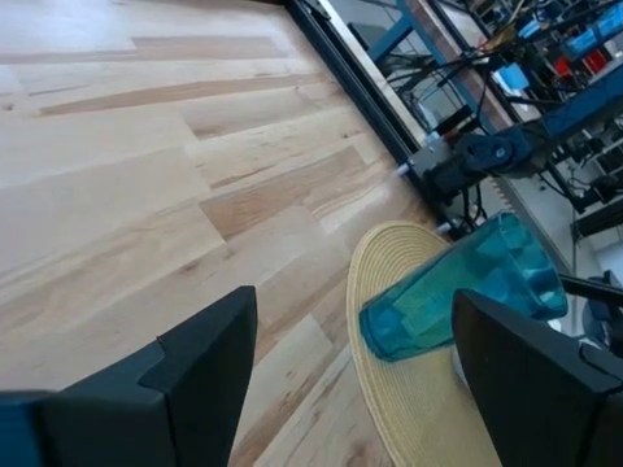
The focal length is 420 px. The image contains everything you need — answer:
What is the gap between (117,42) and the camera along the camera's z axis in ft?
1.248

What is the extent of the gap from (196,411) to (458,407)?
0.444m

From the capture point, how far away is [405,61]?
1737 millimetres

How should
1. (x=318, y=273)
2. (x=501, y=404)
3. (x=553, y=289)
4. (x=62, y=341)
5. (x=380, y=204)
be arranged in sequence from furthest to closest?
(x=380, y=204) → (x=318, y=273) → (x=553, y=289) → (x=62, y=341) → (x=501, y=404)

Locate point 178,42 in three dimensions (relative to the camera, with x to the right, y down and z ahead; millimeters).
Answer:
(-137, -198, 438)

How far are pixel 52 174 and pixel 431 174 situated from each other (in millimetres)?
503

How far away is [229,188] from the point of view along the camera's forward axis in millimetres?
381

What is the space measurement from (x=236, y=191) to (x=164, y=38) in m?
0.181

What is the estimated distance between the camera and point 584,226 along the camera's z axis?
3.283 metres

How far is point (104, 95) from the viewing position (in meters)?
0.341

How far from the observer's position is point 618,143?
1.789 m

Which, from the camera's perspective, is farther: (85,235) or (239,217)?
(239,217)

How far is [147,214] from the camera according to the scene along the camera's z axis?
312 millimetres

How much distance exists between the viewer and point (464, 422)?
435 millimetres

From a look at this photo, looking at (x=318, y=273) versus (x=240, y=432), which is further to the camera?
(x=318, y=273)

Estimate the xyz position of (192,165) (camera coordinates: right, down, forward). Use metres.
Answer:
(-0.102, -0.059, 0.367)

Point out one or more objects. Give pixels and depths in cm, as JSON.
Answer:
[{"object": "teal cup", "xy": [436, 296], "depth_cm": 34.2}]

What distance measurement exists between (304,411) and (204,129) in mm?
265
